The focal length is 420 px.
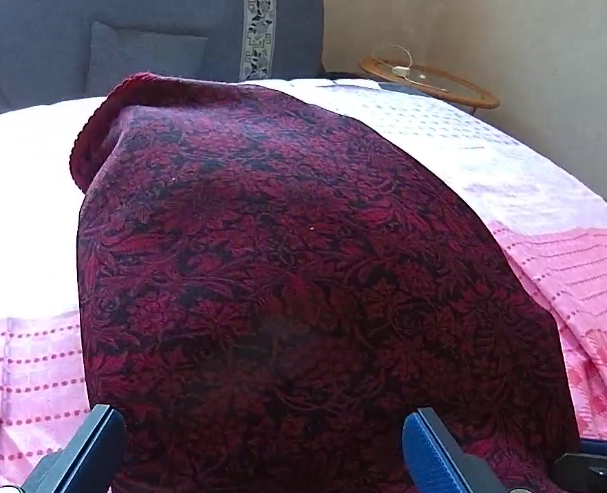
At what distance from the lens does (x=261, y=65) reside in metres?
1.38

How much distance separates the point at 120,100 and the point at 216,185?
102 mm

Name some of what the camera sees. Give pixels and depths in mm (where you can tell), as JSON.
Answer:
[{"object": "grey headboard", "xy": [40, 31], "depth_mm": 967}, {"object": "dark red floral cloth", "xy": [295, 278], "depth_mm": 148}, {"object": "round side table", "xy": [433, 81]}]

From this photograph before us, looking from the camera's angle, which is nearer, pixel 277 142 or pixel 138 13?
pixel 277 142

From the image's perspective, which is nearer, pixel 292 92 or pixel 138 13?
pixel 292 92

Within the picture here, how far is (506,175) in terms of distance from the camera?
0.52m

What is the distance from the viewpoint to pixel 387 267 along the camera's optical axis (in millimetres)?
162

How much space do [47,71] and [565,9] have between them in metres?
1.74

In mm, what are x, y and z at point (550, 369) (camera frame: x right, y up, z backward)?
(112, -51, -161)

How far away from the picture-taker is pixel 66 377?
190mm

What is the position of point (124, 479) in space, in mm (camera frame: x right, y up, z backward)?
(-54, -70, -107)

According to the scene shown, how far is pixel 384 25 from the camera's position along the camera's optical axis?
1687mm

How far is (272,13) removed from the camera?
1316 millimetres

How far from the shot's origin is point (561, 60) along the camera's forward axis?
125.6 centimetres

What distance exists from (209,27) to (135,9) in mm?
247

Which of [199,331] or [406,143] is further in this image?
[406,143]

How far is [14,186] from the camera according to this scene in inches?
13.29

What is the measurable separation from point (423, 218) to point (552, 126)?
1.57m
